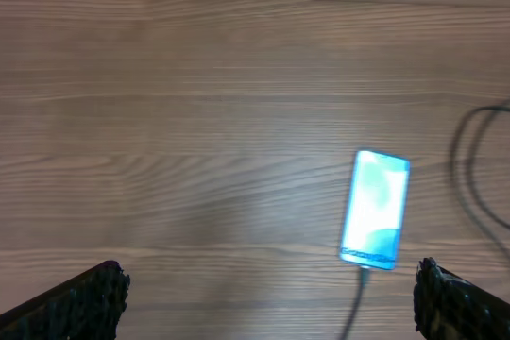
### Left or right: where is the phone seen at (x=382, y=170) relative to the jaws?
Right

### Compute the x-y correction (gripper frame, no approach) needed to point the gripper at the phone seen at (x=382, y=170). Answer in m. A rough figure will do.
0.15 m to the right, then 0.12 m down

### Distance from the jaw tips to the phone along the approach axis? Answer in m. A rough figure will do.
Roughly 0.32 m

